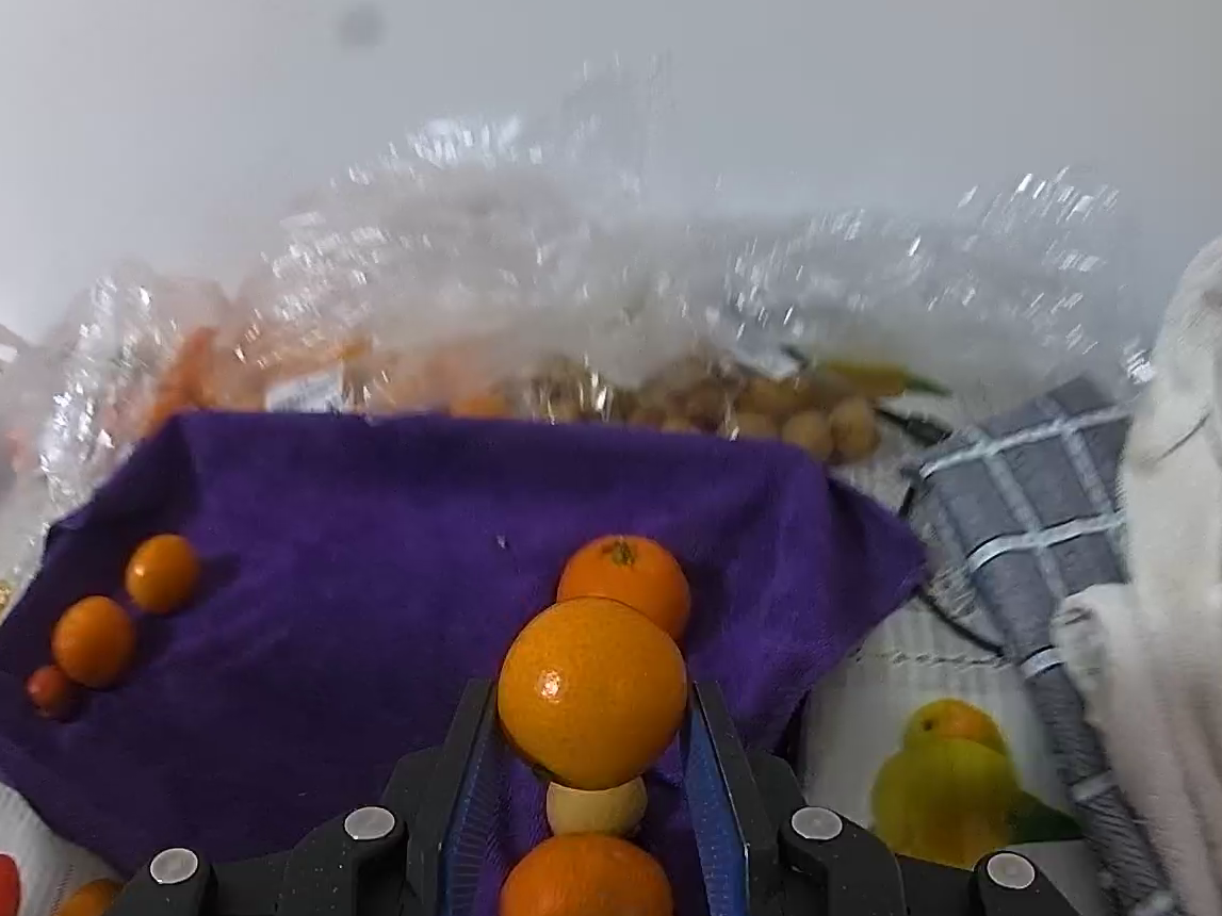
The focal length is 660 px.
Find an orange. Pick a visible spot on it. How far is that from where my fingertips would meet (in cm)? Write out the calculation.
Where the fingertips would meet: at (597, 712), depth ≈ 12.9 cm
Orange: at (588, 684), depth ≈ 10.1 cm
Forward = object depth - fingertip depth = 10.1 - 12.9 = -2.8 cm
Right of the fingertips ≈ -0.2 cm
Down from the fingertips ≈ -1.3 cm
Straight-line distance = √(forward² + right² + down²) = √((-2.8)² + (-0.2)² + (-1.3)²) = 3.1 cm
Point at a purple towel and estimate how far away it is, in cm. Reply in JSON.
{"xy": [375, 563], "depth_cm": 25.6}
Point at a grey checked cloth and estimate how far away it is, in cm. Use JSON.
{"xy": [1014, 506], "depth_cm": 19.6}
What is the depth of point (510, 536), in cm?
25.8
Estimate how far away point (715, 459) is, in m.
0.236
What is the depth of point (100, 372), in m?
0.310
